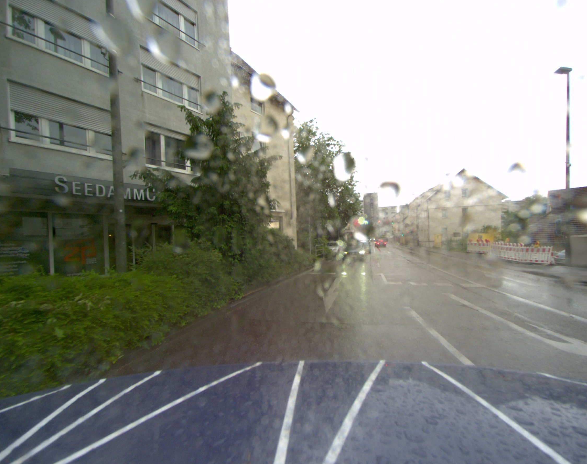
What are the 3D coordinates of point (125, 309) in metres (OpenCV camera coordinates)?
(-2.33, 1.07, 3.37)

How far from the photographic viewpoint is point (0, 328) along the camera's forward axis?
7.48 feet

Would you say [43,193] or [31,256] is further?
[31,256]

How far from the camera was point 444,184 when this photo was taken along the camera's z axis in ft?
144

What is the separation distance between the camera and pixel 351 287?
8.40 metres

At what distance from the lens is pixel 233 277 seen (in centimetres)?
619

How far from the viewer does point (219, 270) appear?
20.3 ft

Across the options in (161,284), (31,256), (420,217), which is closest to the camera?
(161,284)

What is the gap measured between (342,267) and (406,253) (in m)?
14.7

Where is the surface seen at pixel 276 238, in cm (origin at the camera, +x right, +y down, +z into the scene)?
(-71, 31, 1056)

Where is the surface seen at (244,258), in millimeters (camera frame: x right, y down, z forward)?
(-1352, 752, 6712)

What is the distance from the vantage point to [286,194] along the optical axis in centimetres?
1764

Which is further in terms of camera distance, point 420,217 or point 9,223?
point 420,217

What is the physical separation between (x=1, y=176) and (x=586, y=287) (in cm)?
1746

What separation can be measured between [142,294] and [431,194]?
4372 cm

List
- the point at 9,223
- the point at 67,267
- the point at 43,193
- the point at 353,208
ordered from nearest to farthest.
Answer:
the point at 43,193, the point at 67,267, the point at 9,223, the point at 353,208

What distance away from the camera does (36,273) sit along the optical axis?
27.8 feet

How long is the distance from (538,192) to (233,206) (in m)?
95.0

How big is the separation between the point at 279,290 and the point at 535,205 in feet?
299

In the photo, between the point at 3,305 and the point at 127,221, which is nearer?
the point at 3,305

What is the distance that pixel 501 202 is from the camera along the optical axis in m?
33.4

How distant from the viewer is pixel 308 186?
77.9 feet

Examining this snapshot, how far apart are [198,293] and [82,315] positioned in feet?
7.10
